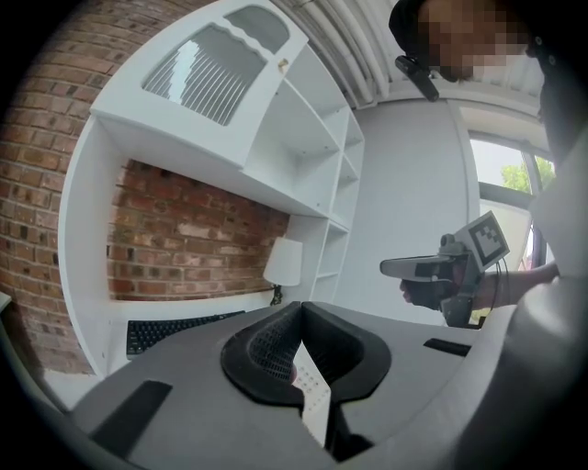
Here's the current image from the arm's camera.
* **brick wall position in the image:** (x=183, y=247)
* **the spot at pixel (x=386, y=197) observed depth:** 89.2 cm.
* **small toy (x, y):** Not in this picture.
